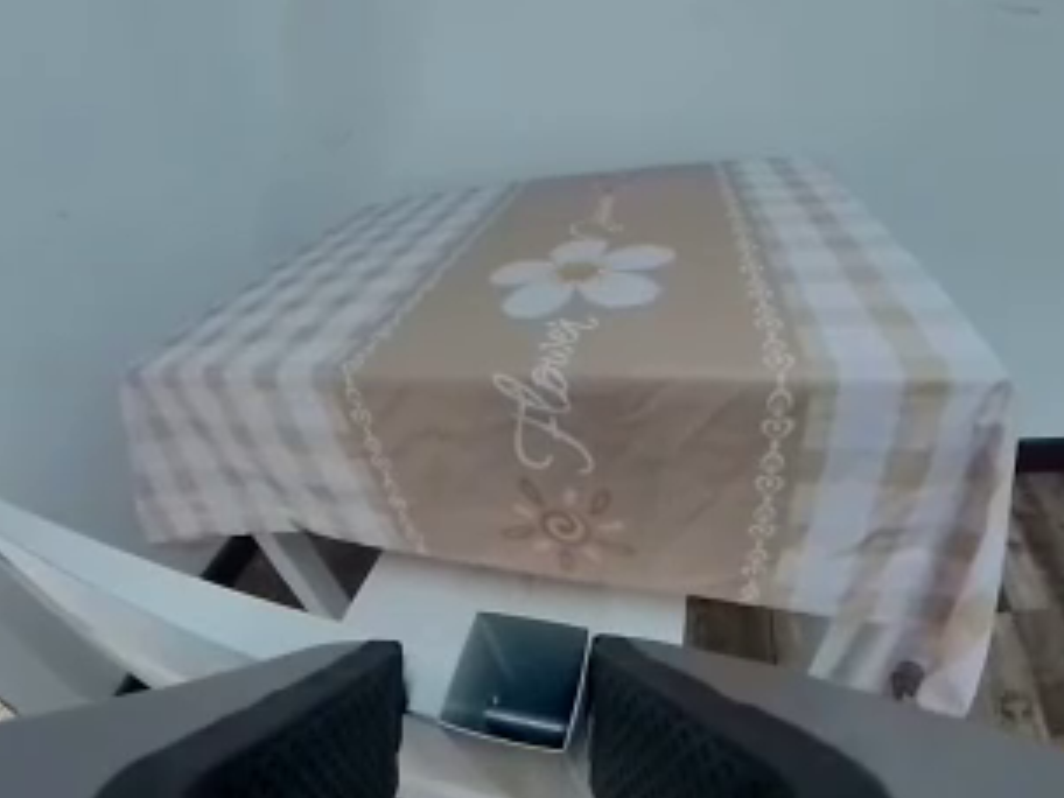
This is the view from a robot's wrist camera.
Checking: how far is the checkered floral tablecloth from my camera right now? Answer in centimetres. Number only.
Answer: 30.9
